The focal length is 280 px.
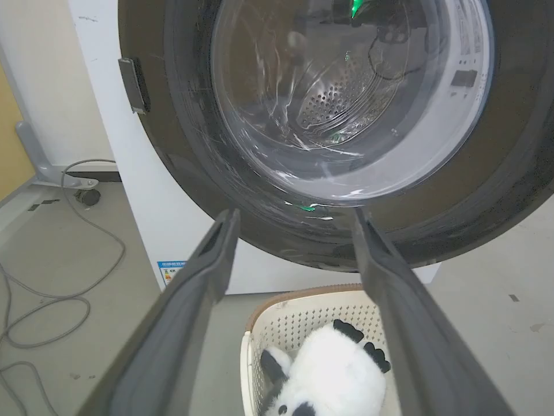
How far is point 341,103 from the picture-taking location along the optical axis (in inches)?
16.92

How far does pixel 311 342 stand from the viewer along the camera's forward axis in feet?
1.508

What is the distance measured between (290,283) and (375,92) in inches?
16.14

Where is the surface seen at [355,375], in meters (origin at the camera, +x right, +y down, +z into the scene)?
(0.112, 0.241, 0.400)

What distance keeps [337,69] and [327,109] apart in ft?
0.198

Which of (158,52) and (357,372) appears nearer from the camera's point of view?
(158,52)

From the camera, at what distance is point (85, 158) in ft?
3.349

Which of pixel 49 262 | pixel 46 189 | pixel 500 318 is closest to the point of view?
pixel 500 318

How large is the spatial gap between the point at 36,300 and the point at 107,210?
0.336 meters

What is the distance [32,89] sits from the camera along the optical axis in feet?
2.897

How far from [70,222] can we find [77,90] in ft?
1.332

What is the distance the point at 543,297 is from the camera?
0.637 m

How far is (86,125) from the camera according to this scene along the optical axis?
954 mm

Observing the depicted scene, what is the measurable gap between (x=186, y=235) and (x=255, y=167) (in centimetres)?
18.7

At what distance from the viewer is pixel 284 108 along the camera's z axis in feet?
1.424

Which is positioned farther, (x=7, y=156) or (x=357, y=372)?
(x=7, y=156)

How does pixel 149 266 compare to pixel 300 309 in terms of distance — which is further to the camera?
pixel 149 266

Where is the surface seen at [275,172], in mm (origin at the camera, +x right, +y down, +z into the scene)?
(-2, -56, 451)

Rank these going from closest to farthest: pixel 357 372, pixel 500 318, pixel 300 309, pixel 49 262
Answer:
pixel 357 372 → pixel 300 309 → pixel 500 318 → pixel 49 262

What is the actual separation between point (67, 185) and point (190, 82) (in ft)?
2.765

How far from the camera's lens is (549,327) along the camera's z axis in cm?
57.5

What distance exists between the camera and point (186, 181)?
1.368 ft

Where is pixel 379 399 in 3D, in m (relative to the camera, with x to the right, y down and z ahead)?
(0.150, 0.282, 0.402)
